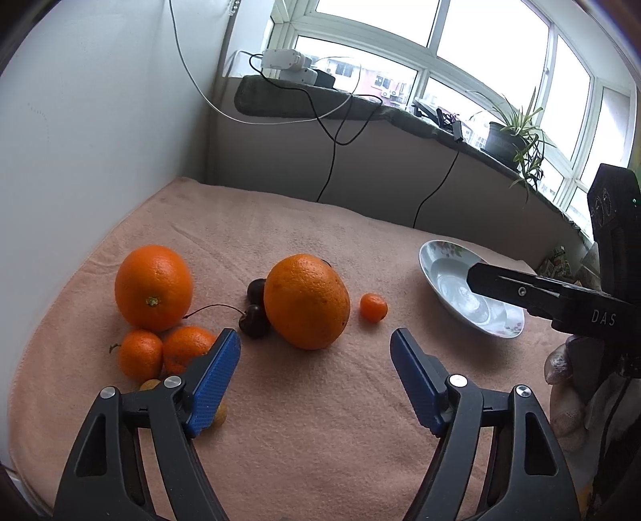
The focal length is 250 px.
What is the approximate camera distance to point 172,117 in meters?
0.28

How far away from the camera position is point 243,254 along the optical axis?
0.26m

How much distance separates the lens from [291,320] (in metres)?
0.16

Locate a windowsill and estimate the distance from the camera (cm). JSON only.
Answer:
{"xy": [360, 108], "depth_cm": 41.0}

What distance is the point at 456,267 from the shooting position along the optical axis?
32.2 cm

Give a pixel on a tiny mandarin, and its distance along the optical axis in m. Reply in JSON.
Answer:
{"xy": [373, 307], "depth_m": 0.220}

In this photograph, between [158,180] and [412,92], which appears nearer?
[158,180]

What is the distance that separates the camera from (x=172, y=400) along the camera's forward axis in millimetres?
59

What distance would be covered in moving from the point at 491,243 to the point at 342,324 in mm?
680

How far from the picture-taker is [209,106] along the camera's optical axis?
15.52 inches

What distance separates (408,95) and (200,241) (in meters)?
1.31

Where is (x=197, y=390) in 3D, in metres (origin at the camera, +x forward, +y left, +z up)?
(0.067, 0.039, -0.040)

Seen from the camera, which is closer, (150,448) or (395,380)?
(150,448)

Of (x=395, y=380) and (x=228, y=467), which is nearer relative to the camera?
(x=228, y=467)

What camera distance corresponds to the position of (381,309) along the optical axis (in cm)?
22.0

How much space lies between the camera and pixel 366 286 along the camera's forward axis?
0.868ft

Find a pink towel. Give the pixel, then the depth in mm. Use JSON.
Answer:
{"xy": [304, 432], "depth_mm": 133}

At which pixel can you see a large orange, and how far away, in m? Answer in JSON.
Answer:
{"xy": [306, 301], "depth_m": 0.158}

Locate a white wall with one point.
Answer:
(80, 140)

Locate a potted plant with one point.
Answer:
(509, 136)

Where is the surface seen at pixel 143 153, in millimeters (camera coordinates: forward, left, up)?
(240, 226, 149)

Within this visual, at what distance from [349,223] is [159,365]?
306mm

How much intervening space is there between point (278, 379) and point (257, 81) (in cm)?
49.9
